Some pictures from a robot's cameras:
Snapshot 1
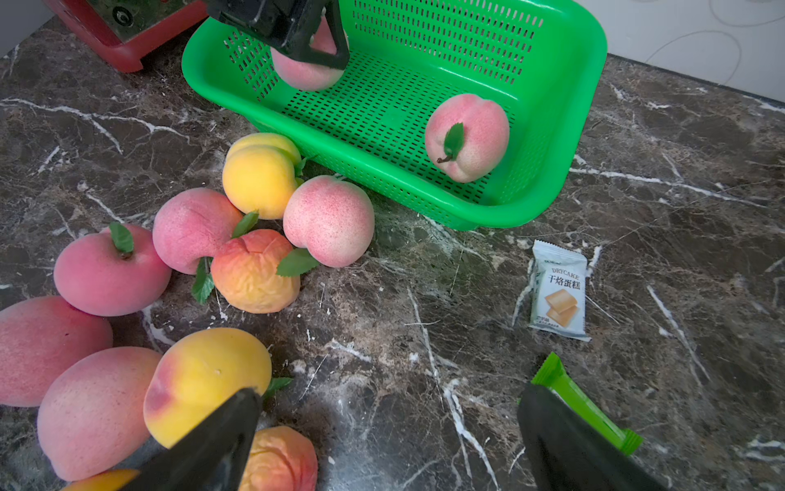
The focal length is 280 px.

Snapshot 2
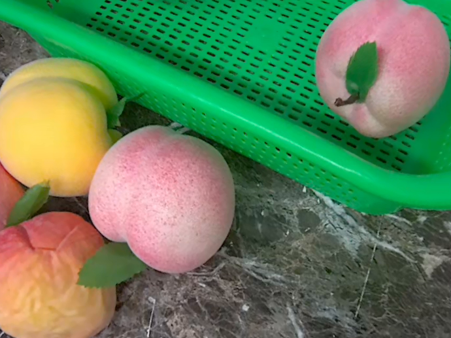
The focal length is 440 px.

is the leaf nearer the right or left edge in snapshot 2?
left
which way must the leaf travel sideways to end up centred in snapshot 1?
right
